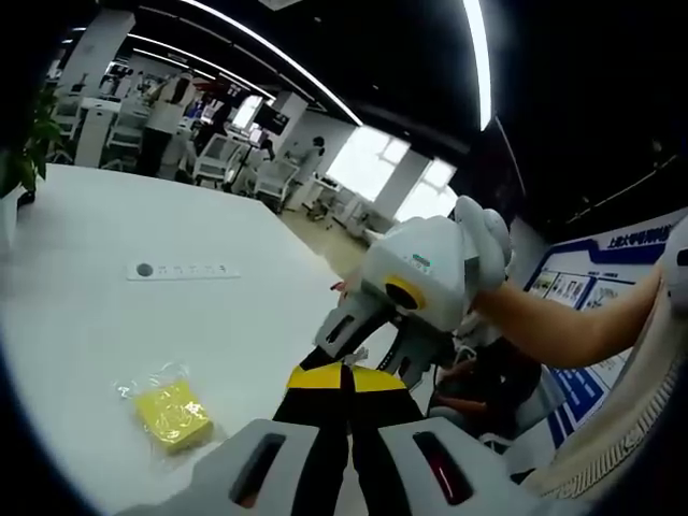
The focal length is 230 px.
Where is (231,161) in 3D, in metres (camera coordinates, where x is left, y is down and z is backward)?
(1.420, -1.185, -2.345)

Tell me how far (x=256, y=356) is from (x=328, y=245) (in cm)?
344.0

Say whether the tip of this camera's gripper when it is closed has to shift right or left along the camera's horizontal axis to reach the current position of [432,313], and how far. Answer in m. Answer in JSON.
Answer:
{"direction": "right", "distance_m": 0.052}

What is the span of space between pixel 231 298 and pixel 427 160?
529.7 cm

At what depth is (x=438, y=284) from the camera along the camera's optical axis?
0.355 ft

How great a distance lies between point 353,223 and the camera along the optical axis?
16.469 ft

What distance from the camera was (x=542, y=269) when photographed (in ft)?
10.259

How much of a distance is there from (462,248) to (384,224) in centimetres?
495.5

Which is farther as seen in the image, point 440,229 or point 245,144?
point 245,144

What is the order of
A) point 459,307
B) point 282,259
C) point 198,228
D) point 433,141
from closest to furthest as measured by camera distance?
1. point 459,307
2. point 198,228
3. point 282,259
4. point 433,141

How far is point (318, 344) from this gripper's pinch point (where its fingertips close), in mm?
51

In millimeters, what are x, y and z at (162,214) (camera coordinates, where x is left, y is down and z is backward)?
(571, -137, -522)

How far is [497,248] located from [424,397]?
22.51 inches

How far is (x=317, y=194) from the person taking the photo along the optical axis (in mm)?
4745

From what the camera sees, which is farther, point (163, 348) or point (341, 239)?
point (341, 239)

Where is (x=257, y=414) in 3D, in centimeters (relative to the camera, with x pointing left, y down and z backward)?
(13.9, 23.9, -27.0)

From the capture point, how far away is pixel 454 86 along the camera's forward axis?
2.218 meters

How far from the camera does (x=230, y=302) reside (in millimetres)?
449

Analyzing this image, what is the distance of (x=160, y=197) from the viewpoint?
1.905 feet

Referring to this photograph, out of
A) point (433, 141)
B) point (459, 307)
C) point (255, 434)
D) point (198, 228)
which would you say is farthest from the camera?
point (433, 141)

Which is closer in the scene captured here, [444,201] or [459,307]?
[459,307]

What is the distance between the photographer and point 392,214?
5.022 metres

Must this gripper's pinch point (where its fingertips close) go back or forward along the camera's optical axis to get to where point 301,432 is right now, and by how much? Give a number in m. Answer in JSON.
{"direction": "back", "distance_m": 0.074}

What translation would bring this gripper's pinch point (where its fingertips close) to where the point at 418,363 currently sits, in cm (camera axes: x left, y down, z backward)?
(-5.5, 2.7, -2.6)

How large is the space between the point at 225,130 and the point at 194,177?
655 millimetres

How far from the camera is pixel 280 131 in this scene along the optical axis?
3237mm

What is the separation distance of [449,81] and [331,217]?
3.689 metres
